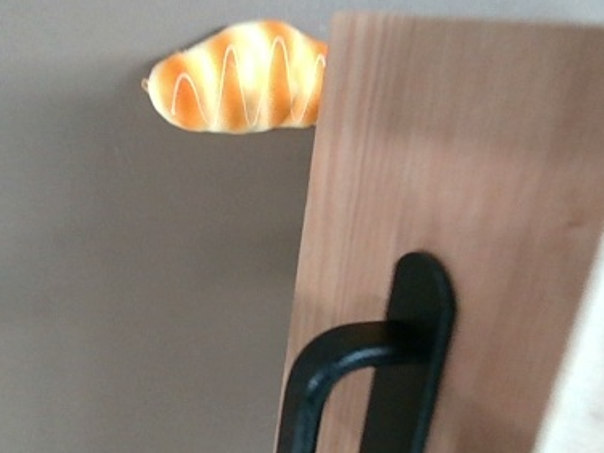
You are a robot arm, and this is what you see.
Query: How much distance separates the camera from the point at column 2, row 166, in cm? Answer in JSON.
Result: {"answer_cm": 36.0}
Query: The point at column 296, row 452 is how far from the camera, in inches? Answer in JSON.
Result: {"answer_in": 6.4}
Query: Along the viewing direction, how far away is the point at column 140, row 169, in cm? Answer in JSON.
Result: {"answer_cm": 38.7}
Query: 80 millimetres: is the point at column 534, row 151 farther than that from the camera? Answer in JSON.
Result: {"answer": true}
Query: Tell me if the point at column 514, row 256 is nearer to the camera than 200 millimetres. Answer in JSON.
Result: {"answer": true}
